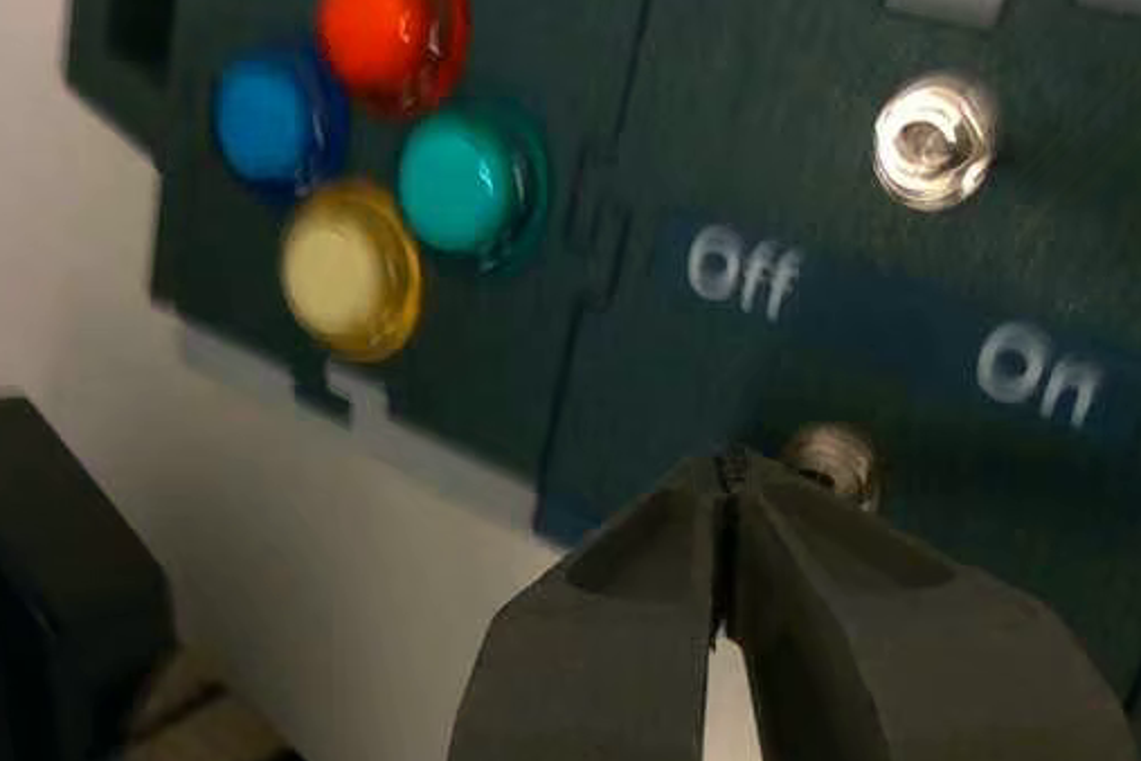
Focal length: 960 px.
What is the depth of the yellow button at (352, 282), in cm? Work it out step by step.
True size ≈ 3.4 cm
Edges: (336, 183), (365, 361)
Size in pixels = sqrt((365 - 336)^2 + (361 - 183)^2) = 180 px
Distance from the camera = focal length * true size / size in pixels = 960 * 3.4 / 180 = 18.1 cm
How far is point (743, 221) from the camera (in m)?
0.147
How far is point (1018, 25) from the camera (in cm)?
12.8
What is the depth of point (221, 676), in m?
0.359
